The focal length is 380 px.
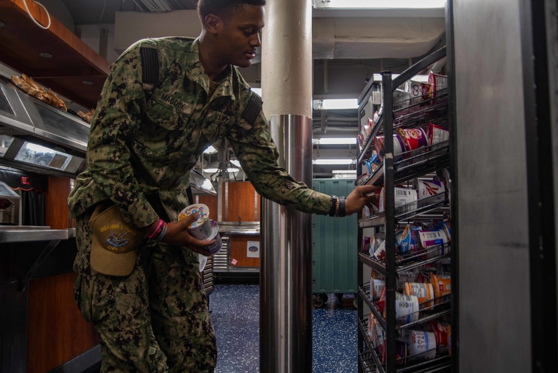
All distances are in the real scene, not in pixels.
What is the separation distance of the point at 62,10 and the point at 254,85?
2.19 metres

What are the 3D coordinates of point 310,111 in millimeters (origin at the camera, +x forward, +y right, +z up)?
(2138, 176, 418)

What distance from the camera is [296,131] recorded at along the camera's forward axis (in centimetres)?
206

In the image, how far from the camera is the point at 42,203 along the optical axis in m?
4.02

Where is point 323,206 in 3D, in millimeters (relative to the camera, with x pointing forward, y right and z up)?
(1552, 182, -82)

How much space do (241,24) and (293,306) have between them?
134 cm

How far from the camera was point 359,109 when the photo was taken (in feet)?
6.80

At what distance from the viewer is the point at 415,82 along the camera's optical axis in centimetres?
130

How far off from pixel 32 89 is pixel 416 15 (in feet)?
10.6

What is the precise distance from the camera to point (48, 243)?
215 cm

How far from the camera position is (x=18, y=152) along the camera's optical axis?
2.84 meters

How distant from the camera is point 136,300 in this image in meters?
1.25

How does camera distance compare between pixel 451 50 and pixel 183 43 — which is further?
pixel 183 43

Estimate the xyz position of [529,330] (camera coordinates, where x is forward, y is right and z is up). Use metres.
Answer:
(0.61, 0.41, -0.23)

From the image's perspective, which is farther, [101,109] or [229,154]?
[229,154]

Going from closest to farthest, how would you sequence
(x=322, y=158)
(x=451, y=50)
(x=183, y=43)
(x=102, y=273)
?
1. (x=451, y=50)
2. (x=102, y=273)
3. (x=183, y=43)
4. (x=322, y=158)

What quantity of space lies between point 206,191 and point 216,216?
282cm

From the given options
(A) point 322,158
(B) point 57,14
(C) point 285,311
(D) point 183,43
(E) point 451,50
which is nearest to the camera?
(E) point 451,50

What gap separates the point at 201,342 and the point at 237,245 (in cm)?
615

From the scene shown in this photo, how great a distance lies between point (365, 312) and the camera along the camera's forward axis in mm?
2224

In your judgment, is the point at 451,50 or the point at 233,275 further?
the point at 233,275

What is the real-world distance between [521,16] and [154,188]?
119 cm

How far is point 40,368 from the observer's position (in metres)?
2.22
